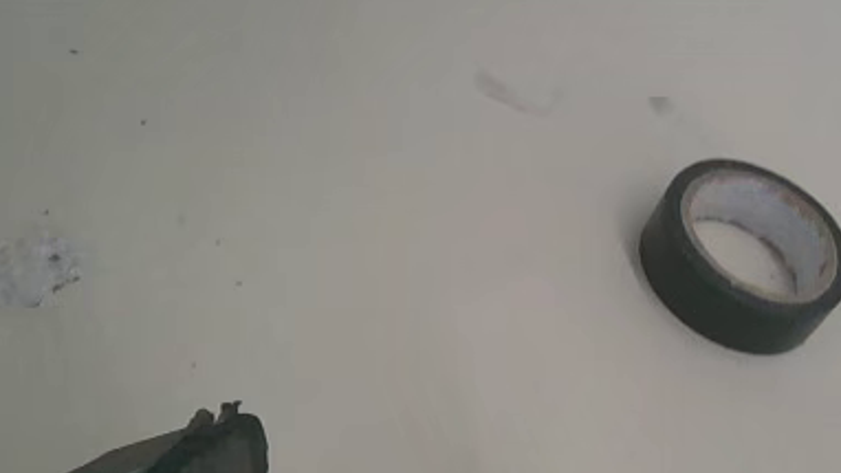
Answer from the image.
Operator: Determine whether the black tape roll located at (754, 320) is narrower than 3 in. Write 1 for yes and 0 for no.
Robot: 1
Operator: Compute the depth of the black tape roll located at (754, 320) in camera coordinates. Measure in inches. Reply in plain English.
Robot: The black tape roll located at (754, 320) has a depth from the camera of 7.6 in.
